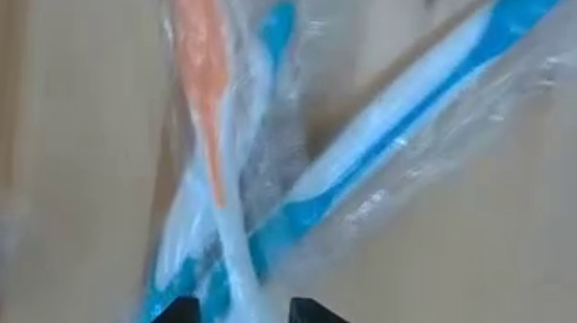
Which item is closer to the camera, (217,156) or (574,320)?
(217,156)

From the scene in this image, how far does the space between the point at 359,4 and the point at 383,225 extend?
5.3 cm

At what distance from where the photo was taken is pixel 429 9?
0.141 meters

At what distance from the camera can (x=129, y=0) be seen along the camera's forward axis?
0.130m

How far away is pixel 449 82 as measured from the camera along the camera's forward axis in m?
0.141

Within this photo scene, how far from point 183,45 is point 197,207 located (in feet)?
0.124

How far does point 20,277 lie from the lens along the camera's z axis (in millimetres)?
136

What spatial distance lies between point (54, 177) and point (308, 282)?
0.225ft

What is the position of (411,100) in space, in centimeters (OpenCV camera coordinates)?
(2.7, -1.3, 14.0)

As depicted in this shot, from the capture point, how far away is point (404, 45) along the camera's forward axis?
142 millimetres

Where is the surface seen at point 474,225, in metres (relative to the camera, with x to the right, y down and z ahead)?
(0.045, 0.016, 0.153)

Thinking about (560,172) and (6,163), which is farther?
(560,172)

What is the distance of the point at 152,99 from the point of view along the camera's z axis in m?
0.134

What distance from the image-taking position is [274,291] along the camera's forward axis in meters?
0.143

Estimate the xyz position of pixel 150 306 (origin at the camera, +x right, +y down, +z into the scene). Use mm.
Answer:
(-35, 37, 142)

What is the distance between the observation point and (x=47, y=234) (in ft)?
0.444

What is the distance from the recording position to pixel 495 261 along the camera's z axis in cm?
15.5

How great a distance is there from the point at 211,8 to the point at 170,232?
0.053 meters

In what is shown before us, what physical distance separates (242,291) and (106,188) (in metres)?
0.041

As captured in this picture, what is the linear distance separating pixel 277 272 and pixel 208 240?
1.9cm

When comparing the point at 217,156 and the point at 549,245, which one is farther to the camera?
the point at 549,245
